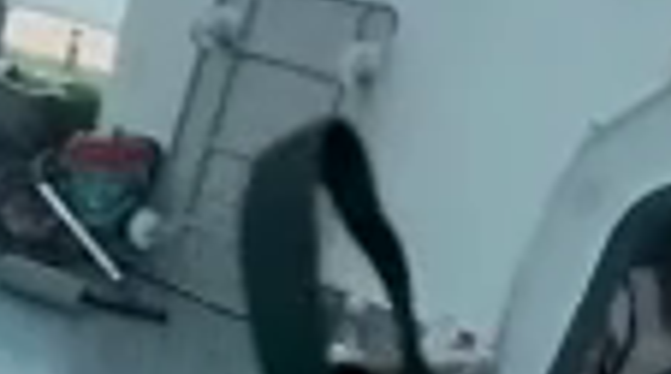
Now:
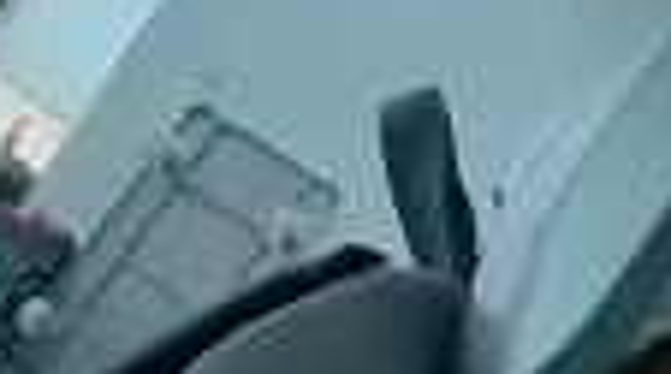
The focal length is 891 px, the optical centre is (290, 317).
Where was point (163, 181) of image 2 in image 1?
[222, 57]
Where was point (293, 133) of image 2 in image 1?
out of view
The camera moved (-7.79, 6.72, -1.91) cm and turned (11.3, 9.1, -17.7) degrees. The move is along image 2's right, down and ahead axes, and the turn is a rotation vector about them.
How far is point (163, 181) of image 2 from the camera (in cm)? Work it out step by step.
Match in image 1: (222, 57)
Lens distortion: too large to triangulate
Estimated depth: about 319.5 cm
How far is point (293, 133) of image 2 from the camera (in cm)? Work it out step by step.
Match in image 1: out of view, so can't triangulate
Estimated depth: about 315.8 cm
